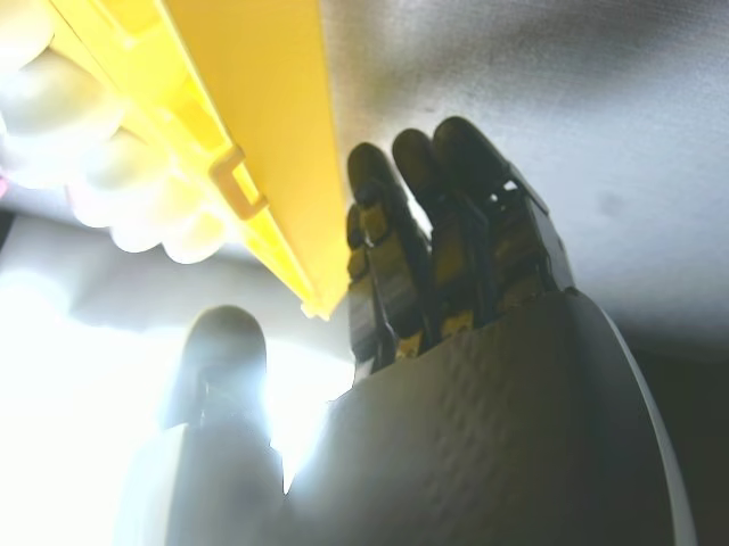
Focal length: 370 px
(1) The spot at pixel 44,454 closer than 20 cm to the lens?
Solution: No.
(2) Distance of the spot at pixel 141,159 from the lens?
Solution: 17.4 cm, roughly.
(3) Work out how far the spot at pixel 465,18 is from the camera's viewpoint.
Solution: Estimated at 12.4 cm.
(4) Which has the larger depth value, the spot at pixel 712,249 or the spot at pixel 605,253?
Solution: The spot at pixel 605,253 is farther.
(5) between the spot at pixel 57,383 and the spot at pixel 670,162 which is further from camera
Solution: I'd go with the spot at pixel 57,383.
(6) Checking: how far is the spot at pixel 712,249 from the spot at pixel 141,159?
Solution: Roughly 30.8 cm.
